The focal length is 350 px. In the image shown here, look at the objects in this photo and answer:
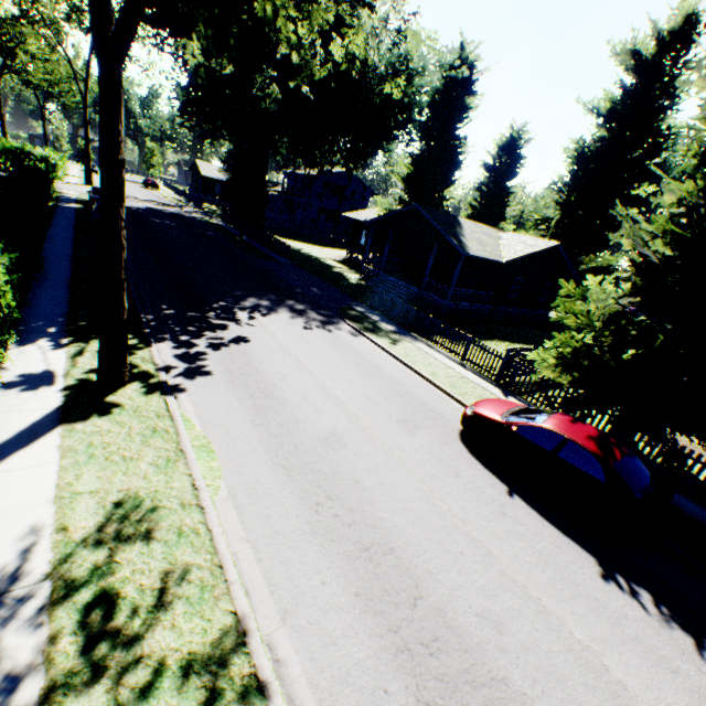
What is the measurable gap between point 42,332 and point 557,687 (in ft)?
44.5

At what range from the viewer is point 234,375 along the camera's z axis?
1044 centimetres

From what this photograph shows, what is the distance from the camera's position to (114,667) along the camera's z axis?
3867 mm

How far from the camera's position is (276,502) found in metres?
6.58

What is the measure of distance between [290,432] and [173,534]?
3496 mm

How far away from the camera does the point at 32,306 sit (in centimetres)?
1116

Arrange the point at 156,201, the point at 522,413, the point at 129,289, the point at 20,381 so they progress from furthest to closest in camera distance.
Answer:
the point at 156,201
the point at 129,289
the point at 522,413
the point at 20,381

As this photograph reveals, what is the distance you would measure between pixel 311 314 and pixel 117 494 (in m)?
12.7

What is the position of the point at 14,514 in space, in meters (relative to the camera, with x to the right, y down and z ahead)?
(-4.91, 2.34, 5.12)

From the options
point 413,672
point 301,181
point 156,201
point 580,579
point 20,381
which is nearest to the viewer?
point 413,672

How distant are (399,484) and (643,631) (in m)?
4.64

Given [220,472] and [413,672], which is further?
[220,472]

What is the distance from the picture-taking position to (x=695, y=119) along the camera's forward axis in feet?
34.0

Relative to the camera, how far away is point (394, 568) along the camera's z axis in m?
5.91

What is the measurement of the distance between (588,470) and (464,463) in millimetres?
2708

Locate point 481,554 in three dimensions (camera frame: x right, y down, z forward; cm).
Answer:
(241, 377, 661)

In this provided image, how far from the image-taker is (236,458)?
738cm

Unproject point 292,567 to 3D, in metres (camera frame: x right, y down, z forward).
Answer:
(-0.94, 3.35, 5.51)

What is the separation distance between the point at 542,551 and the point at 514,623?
6.52ft

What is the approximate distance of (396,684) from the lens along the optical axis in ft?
14.6

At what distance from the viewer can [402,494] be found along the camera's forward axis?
7.55m

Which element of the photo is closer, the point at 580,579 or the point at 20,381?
the point at 580,579

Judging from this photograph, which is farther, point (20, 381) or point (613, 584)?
point (20, 381)
